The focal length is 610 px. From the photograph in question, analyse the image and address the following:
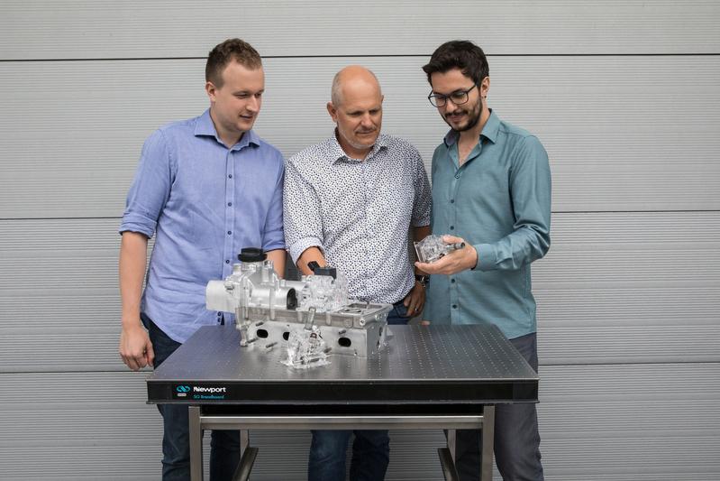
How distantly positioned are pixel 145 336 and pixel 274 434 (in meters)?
1.11

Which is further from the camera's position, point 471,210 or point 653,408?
point 653,408

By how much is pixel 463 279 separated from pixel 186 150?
3.87 ft

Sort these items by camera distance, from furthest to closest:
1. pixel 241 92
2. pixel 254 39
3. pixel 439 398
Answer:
pixel 254 39, pixel 241 92, pixel 439 398

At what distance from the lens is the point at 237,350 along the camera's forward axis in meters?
1.93

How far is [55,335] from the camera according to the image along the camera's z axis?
9.96ft

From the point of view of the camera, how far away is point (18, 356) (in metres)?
3.04

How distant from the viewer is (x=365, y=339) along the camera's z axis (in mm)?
1806

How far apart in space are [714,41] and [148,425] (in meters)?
3.38

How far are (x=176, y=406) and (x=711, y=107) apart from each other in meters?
2.81

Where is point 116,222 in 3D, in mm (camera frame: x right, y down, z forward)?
(-1197, -89, 3004)

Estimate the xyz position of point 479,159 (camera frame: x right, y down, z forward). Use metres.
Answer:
(0.45, -0.30, 2.29)

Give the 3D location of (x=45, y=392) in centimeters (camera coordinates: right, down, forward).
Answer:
(-157, 76, 306)

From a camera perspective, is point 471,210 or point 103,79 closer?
point 471,210

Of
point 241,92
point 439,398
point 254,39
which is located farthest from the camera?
point 254,39

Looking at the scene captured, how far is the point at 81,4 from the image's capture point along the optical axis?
2.87m

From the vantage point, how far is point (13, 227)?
298 cm

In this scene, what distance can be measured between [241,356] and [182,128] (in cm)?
101

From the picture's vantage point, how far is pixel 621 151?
9.78 ft

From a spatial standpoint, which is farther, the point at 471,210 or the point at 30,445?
the point at 30,445

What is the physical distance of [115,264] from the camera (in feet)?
9.88

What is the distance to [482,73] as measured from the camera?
2250mm

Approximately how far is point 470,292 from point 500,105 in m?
1.09
